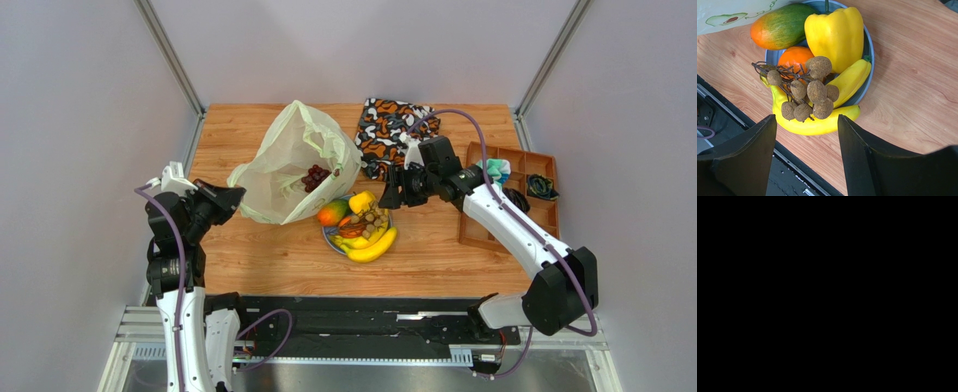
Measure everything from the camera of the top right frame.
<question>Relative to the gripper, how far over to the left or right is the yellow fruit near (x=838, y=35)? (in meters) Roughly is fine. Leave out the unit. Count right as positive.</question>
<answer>0.04</answer>
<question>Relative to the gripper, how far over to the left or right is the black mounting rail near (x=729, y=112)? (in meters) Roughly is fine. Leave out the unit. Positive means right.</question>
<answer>-0.21</answer>
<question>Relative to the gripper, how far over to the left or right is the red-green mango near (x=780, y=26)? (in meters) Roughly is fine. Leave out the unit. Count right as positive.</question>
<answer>-0.04</answer>
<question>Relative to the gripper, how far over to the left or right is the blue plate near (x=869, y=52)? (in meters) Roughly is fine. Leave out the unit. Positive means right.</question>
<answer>0.09</answer>
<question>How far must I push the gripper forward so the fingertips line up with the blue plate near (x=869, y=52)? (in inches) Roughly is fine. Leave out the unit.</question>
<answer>5</answer>
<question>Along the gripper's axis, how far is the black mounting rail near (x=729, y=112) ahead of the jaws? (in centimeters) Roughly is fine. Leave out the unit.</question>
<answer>18</answer>
